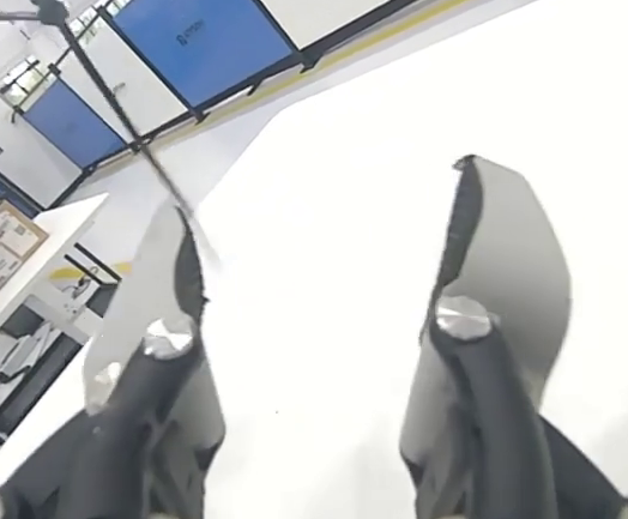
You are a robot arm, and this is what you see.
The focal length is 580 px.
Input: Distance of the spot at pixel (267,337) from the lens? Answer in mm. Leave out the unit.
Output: 354
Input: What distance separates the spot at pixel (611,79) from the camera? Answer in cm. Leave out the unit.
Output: 29.9
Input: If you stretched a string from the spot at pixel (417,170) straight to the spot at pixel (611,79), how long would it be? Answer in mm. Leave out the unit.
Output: 128
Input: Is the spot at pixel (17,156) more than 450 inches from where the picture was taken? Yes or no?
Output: no
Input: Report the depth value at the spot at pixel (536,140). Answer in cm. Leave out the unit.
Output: 30.9
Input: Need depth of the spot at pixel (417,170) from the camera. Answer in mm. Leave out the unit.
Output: 371
